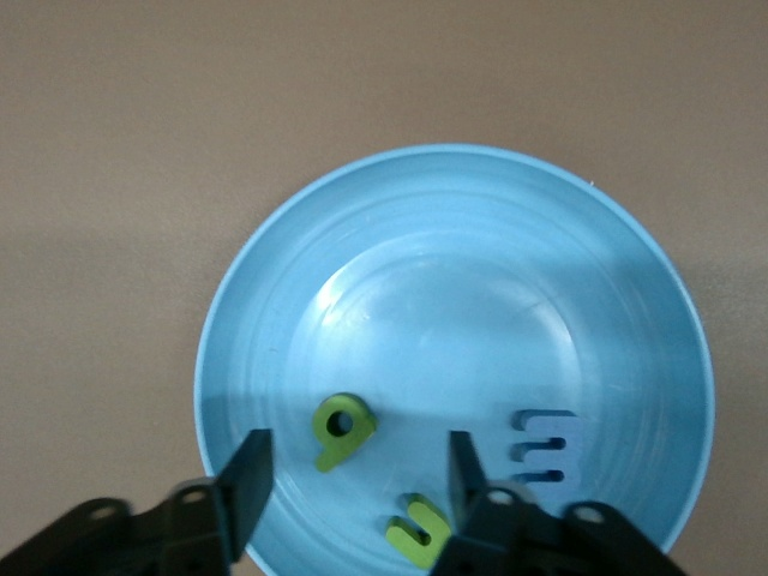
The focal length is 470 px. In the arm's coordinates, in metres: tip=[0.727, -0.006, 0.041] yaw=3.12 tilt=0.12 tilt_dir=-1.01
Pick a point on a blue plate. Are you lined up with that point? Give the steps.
Blue plate: at (456, 276)
Going straight down, the gripper lands at: (368, 441)
Gap right in the picture ≈ 0.039 m
Gap up in the picture ≈ 0.069 m
Picture right, in the arm's axes = (cos(yaw), sin(yaw)) = (cos(3.12), sin(3.12)) = (-1.000, 0.022)
Picture up, in the arm's axes = (-sin(yaw), cos(yaw)) = (-0.022, -1.000)
Move = gap right × picture right + gap up × picture up = 0.039 × (-1.000, 0.022) + 0.069 × (-0.022, -1.000) = (-0.041, -0.068) m
Target = tip + move = (0.727, -0.006) + (-0.041, -0.068) = (0.686, -0.074) m
Distance to move = √((-0.041)² + (-0.068)²) = 0.079 m
Lined up (within 0.02 m)? 0.079 ≥ 0.02, so no
